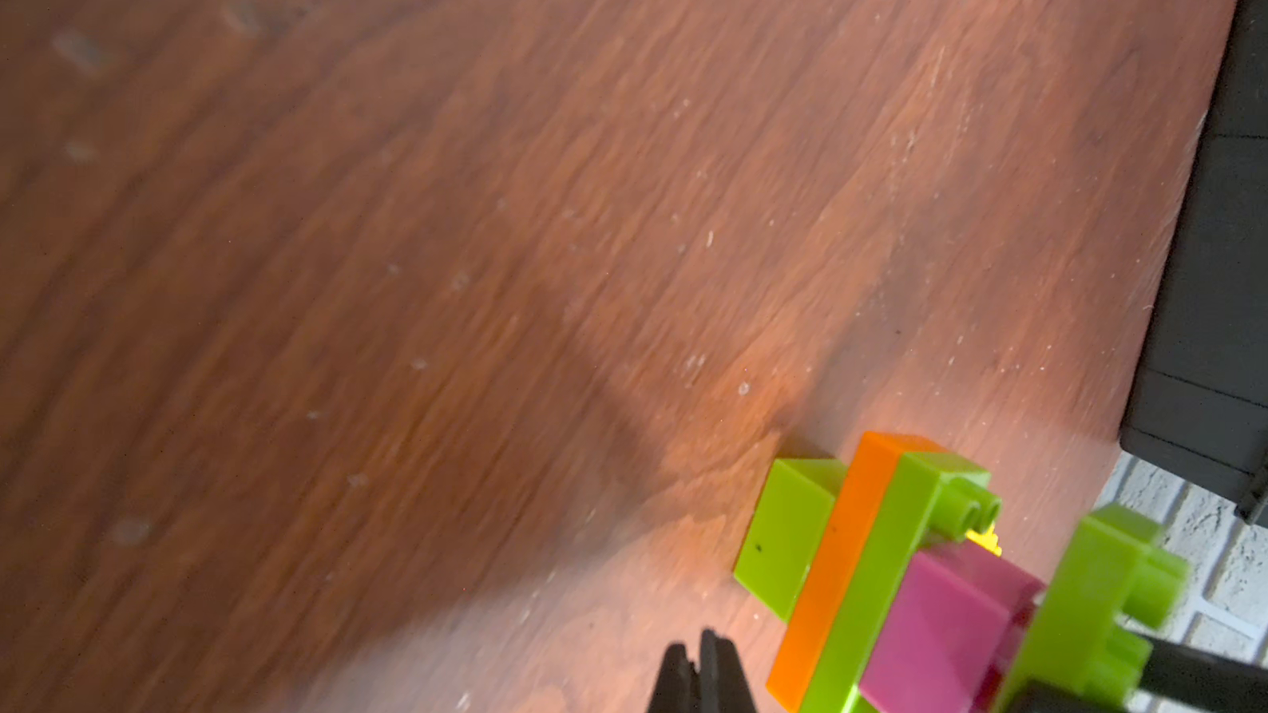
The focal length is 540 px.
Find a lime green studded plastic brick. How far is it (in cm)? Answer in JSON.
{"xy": [802, 486], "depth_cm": 12.7}
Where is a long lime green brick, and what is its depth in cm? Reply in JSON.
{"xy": [1115, 576], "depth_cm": 9.7}
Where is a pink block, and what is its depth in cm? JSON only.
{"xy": [961, 609], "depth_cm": 10.4}
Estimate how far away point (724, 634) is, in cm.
14.4
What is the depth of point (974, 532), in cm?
13.0
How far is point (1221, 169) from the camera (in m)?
0.32
